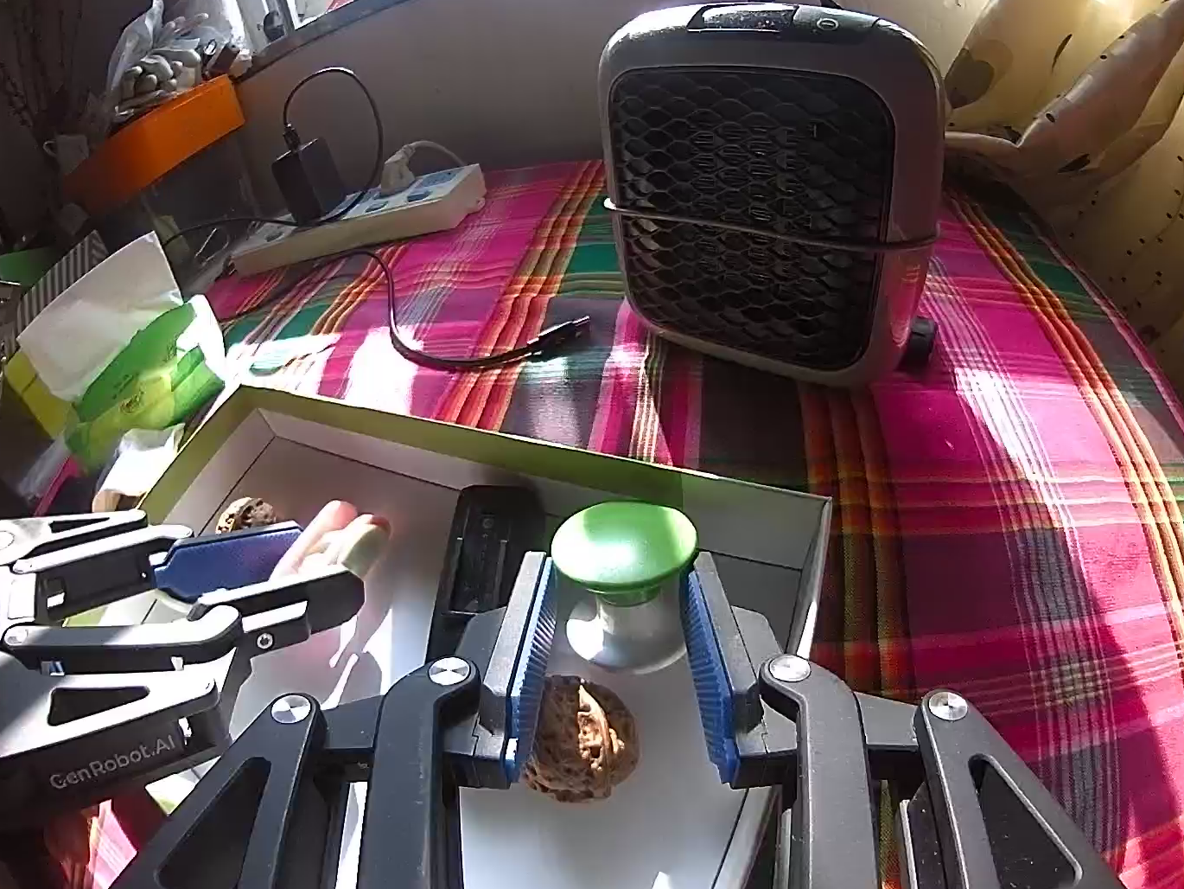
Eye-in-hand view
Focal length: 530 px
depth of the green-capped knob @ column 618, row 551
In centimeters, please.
12.1 cm

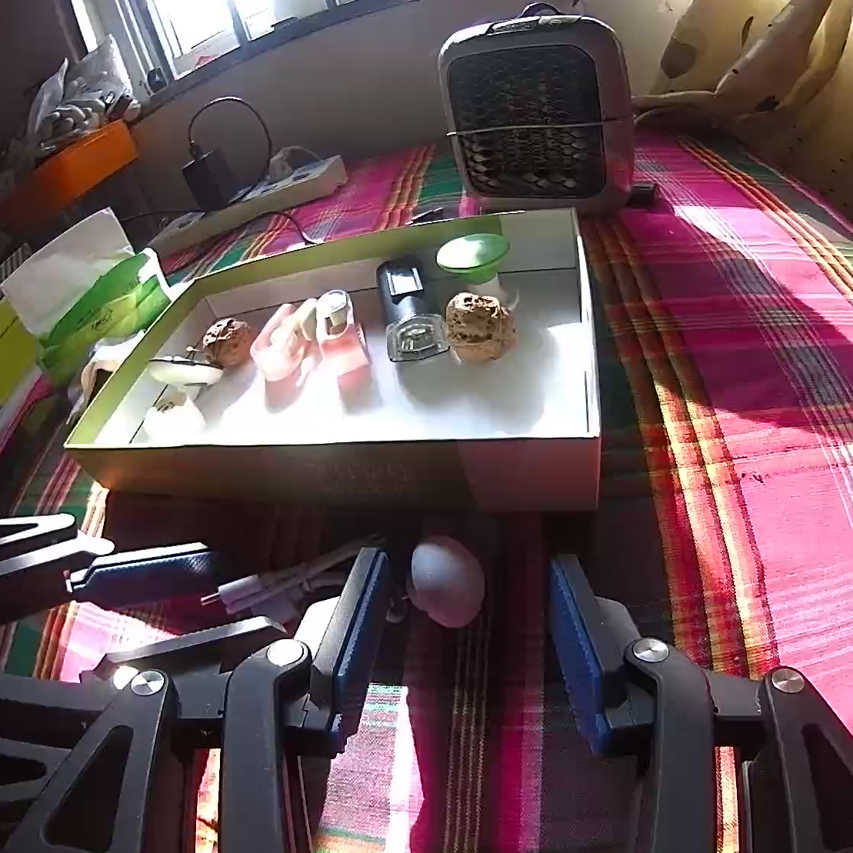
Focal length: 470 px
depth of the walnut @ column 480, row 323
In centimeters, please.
17.4 cm

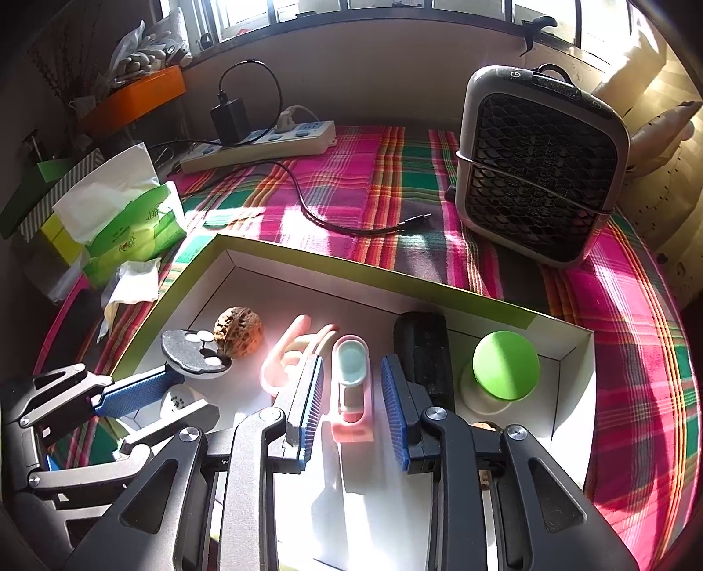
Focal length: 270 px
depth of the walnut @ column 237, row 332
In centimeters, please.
13.7 cm

